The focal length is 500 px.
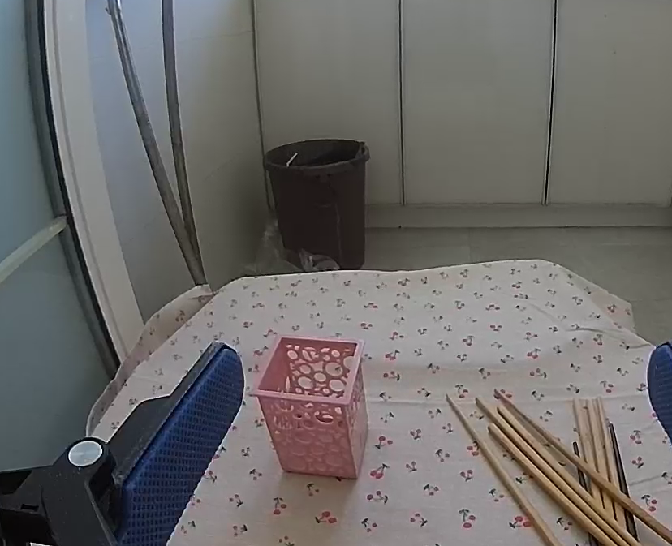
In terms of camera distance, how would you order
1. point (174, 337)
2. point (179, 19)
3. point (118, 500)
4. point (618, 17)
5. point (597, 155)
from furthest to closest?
1. point (597, 155)
2. point (618, 17)
3. point (179, 19)
4. point (174, 337)
5. point (118, 500)

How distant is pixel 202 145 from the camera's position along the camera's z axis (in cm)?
104.8

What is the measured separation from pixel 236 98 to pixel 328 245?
0.441 metres

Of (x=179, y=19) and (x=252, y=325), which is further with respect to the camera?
(x=179, y=19)

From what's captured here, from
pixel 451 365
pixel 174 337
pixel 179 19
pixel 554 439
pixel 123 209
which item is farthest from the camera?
pixel 179 19

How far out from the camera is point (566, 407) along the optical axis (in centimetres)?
44.1

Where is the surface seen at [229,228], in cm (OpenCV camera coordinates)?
(-26.4, -10.3, 120.8)

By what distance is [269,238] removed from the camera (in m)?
1.215

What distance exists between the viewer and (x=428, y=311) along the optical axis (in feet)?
2.008

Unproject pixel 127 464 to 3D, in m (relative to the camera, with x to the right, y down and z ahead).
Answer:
(-0.040, 0.036, 0.083)

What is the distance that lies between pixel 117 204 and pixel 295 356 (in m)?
0.463

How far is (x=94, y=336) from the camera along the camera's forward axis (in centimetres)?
55.3

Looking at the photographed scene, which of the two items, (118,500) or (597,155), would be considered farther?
(597,155)

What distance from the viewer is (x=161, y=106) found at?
859 millimetres

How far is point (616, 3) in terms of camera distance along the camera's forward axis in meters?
1.008

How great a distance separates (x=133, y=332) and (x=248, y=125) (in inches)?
32.33

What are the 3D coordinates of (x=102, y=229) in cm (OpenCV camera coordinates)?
(-28.5, -4.3, 55.8)

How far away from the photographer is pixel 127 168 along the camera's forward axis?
0.755 metres

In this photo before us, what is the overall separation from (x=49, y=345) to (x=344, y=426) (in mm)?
328

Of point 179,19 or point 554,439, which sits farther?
point 179,19

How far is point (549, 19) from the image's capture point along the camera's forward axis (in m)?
1.072

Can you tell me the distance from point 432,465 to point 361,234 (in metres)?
0.898

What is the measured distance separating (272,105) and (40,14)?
97.6cm
